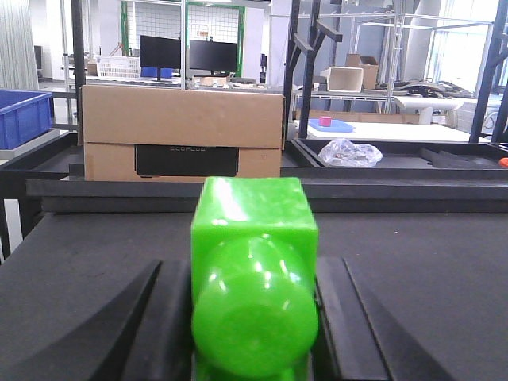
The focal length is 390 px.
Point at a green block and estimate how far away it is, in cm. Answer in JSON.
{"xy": [254, 226], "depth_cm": 9.4}
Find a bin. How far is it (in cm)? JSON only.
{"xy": [23, 118], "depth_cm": 143.0}
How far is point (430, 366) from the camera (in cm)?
7.3
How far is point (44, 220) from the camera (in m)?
0.845
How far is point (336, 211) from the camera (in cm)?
96.0
